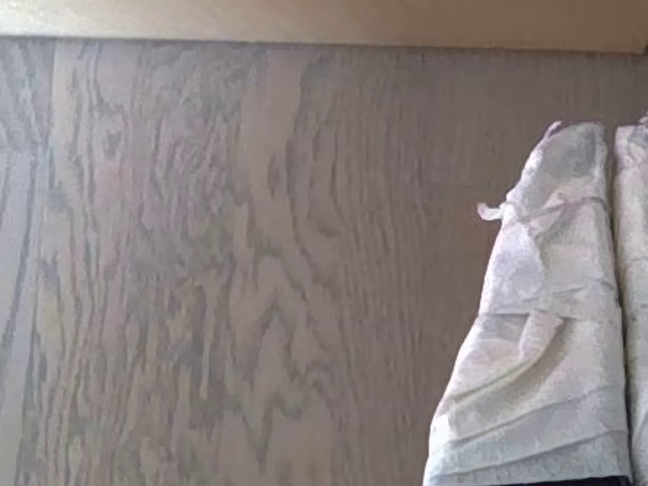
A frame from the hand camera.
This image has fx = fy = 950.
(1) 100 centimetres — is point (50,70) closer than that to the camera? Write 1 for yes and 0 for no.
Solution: 1
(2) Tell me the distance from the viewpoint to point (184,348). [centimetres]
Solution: ~65.6 centimetres
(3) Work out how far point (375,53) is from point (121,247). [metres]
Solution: ~0.213 metres
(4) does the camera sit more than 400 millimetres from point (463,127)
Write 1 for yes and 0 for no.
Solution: 1
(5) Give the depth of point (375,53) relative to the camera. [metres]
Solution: ~0.625 metres
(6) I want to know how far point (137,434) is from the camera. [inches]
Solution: ~26.1 inches
